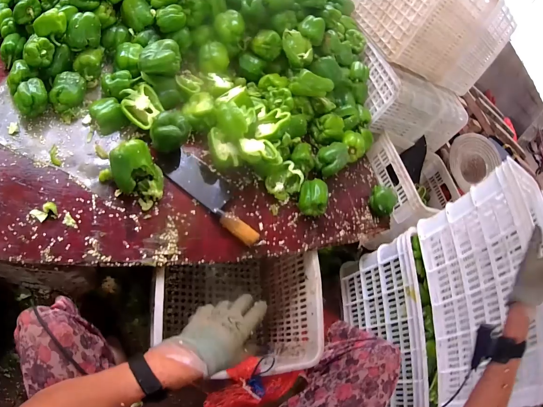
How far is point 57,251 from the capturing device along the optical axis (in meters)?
0.40

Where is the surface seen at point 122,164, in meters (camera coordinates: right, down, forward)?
(-0.270, -0.064, 0.476)

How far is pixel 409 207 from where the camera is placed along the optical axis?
2.855 ft

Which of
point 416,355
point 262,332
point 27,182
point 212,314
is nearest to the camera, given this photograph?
point 212,314

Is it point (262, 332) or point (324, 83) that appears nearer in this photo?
point (324, 83)

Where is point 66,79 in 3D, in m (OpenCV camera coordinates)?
(-0.447, -0.257, 0.474)

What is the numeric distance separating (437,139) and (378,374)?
1.10 meters

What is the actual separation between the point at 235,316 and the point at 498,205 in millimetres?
523

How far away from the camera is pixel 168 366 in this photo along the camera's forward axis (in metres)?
0.27

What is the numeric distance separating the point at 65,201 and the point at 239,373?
1.495ft

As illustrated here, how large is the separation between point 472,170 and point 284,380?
1375 millimetres

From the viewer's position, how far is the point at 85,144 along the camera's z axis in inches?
19.71

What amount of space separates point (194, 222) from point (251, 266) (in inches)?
15.05

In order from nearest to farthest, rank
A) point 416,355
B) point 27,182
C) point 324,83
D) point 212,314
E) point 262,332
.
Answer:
1. point 212,314
2. point 27,182
3. point 416,355
4. point 324,83
5. point 262,332

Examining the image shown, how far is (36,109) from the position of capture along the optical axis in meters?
0.44

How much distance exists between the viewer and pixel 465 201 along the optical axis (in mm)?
534

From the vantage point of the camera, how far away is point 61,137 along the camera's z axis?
1.565ft

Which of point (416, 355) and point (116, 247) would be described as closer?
point (116, 247)

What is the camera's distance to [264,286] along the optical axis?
33.38 inches

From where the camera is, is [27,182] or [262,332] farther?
[262,332]

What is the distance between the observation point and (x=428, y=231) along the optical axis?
61.2 centimetres

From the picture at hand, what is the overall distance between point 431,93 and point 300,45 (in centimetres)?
56.8

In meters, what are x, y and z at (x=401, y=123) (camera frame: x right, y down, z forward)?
(0.488, -0.275, 0.972)
